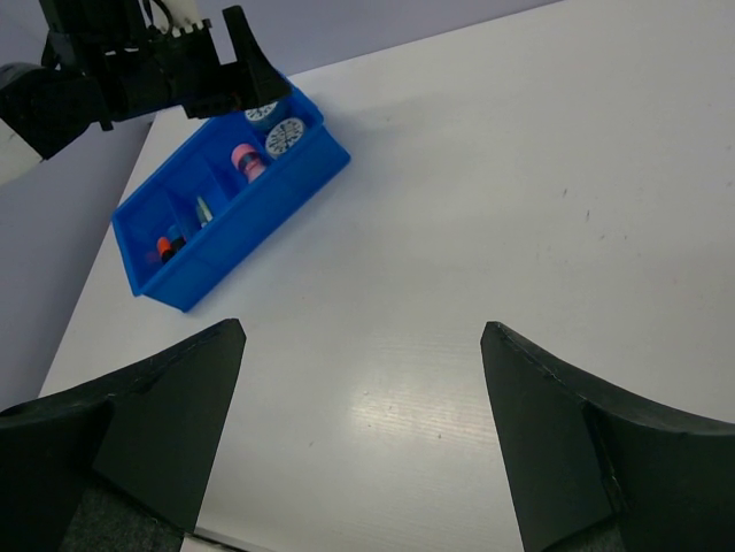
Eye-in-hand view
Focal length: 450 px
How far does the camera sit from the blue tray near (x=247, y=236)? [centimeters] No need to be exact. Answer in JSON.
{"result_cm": 63}
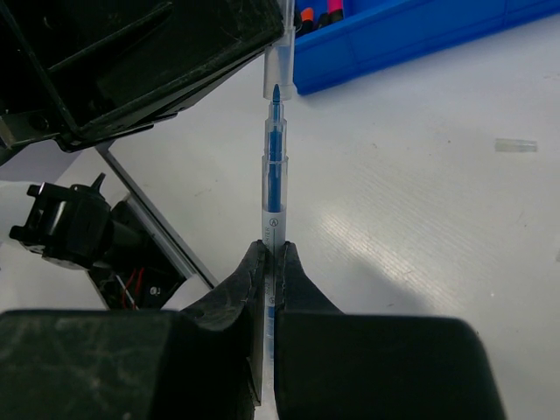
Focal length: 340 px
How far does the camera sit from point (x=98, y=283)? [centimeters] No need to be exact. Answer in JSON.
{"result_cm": 49}
